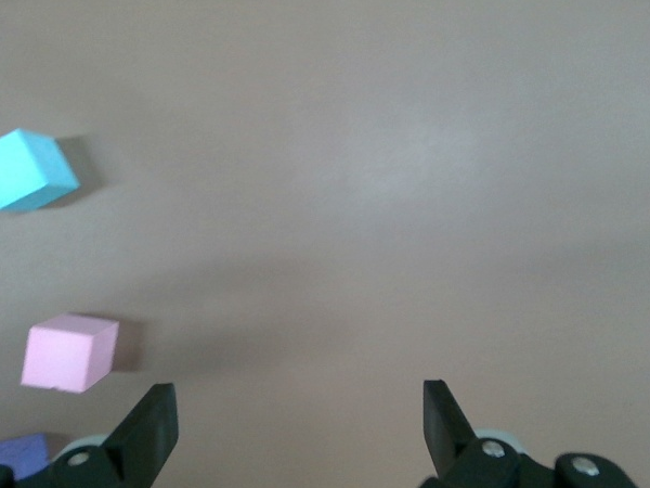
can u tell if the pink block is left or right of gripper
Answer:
Left
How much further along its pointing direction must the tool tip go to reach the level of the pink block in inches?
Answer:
10.0 inches
